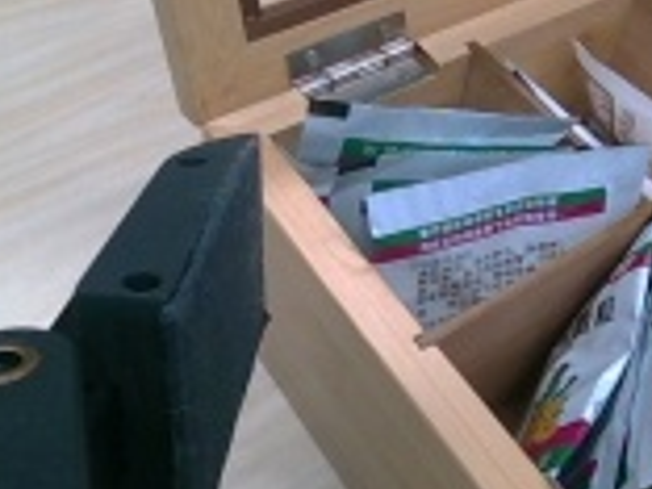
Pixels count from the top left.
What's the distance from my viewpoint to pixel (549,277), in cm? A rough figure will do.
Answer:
21
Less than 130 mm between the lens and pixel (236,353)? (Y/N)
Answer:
Y
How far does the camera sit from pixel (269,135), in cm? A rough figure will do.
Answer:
23
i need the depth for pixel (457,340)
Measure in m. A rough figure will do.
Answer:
0.20
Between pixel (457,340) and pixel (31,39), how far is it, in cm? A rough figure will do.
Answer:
23
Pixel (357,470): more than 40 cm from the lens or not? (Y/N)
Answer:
N
